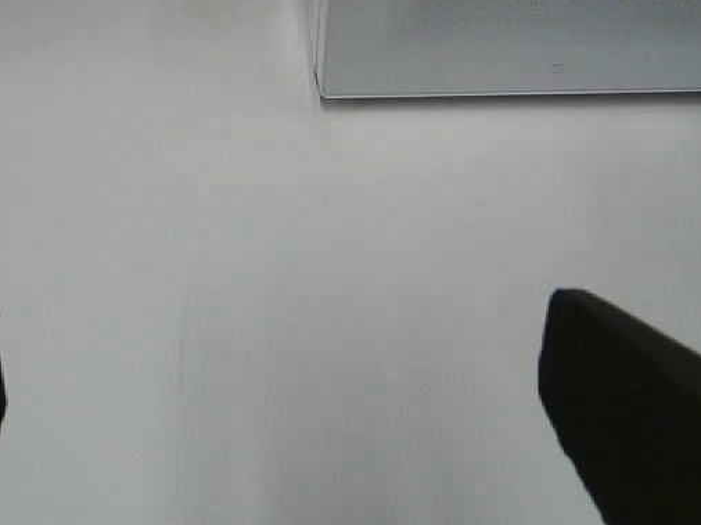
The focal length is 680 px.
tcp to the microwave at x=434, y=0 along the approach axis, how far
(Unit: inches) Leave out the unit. 15.1
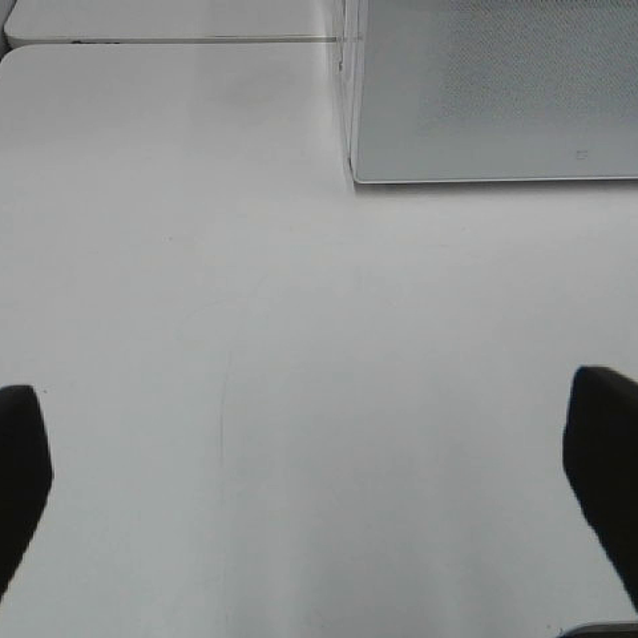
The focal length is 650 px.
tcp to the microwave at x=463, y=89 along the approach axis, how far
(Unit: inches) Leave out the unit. 15.1
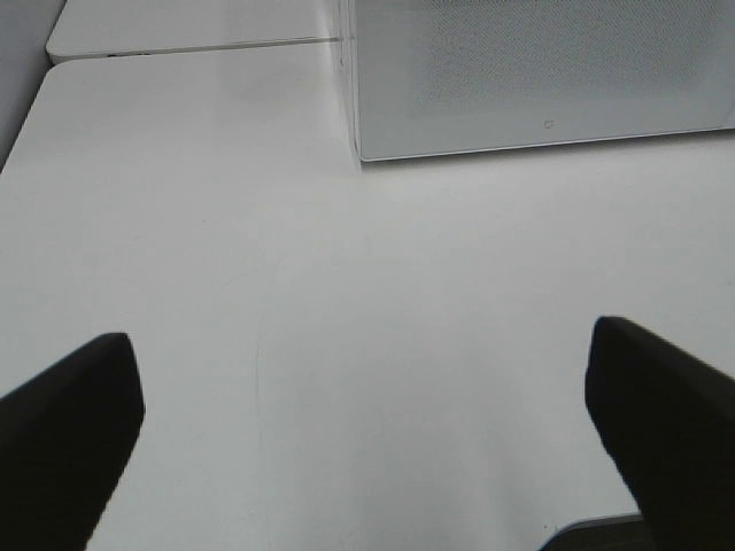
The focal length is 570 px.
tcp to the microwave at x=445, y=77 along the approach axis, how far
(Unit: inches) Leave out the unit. 15.5
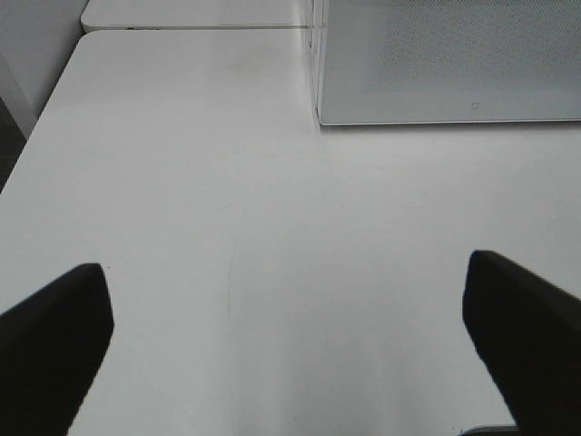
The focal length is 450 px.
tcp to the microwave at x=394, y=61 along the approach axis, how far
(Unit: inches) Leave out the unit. 15.1
